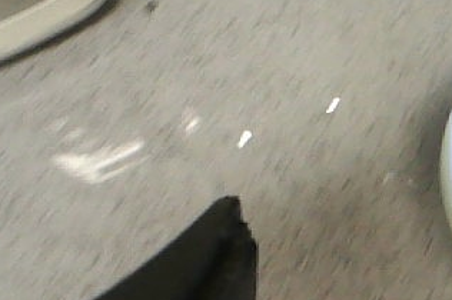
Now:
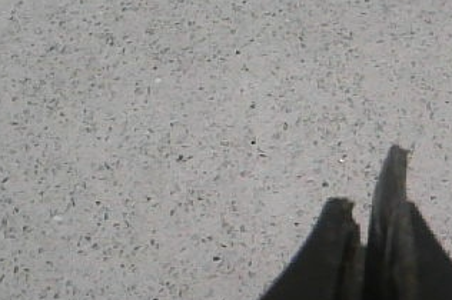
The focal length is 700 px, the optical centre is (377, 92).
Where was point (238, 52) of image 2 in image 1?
out of view
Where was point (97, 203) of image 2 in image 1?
out of view
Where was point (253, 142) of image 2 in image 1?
out of view
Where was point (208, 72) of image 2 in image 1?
out of view
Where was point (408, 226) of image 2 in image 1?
on the gripper
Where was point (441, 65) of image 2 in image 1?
out of view
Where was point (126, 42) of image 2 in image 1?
out of view
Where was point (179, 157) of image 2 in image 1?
out of view
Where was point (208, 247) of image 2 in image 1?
out of view
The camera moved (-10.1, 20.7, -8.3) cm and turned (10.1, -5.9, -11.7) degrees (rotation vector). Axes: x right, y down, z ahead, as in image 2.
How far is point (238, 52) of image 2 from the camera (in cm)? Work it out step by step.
Same point in image 1: out of view, so can't triangulate
Depth by eye ~ 34.9 cm
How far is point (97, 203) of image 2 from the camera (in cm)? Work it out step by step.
Same point in image 1: out of view, so can't triangulate
Depth by eye ~ 30.9 cm
